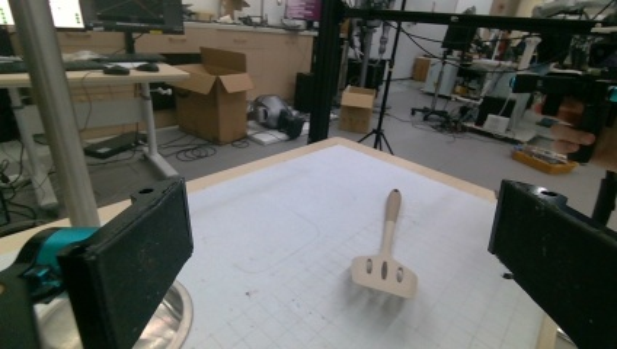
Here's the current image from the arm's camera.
The depth of the spatula at 387,252 is 0.4 meters.
Pixel 469,131 lies at roughly 3.5 meters from the camera.
The spatula at 387,252 lies at a distance from pixel 325,51 of about 1.3 meters.
In camera coordinates, pixel 10,115 has a depth of 2.0 meters.
In this image, the depth of pixel 115,186 is roughly 1.7 meters.
The distance between the camera and pixel 357,85 comes out to 3.8 meters.
Pixel 88,131 is at a depth of 2.1 meters.
Pixel 0,218 is at a depth of 1.4 meters.
